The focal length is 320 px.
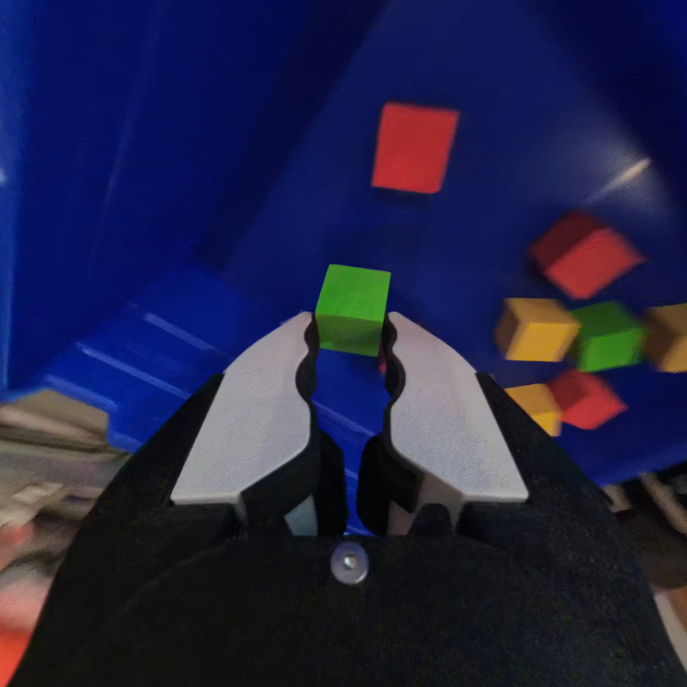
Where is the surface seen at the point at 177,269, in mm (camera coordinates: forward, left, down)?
(163, 83, -37)

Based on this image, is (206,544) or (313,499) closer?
(206,544)

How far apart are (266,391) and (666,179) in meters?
0.19

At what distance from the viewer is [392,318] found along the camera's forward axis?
4.72 inches

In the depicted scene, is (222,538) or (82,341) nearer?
(222,538)

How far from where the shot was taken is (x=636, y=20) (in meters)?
0.11

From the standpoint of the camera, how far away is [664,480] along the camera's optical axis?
1.128 ft

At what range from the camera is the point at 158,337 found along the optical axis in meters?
0.14

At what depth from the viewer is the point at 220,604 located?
4.6 centimetres

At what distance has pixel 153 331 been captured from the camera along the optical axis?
0.446ft

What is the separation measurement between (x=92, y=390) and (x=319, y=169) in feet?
0.41

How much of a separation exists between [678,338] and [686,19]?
13.2 centimetres

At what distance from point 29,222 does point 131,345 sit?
0.210 ft

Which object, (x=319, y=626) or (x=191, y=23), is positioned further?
(x=191, y=23)

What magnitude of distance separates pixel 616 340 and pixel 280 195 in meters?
0.18

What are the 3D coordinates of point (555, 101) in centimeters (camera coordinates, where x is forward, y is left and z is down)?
(12.3, -8.3, -9.5)

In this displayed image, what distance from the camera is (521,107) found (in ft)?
0.41

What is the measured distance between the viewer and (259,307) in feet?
0.61

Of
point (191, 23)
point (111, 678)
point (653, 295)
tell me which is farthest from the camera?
point (653, 295)

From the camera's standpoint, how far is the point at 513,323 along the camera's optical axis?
168mm

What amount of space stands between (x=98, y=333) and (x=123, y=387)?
23 mm

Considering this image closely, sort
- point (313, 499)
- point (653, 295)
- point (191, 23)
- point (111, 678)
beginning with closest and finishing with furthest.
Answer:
point (111, 678)
point (191, 23)
point (313, 499)
point (653, 295)

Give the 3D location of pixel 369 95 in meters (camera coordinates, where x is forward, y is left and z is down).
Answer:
(0.127, -0.010, -0.099)
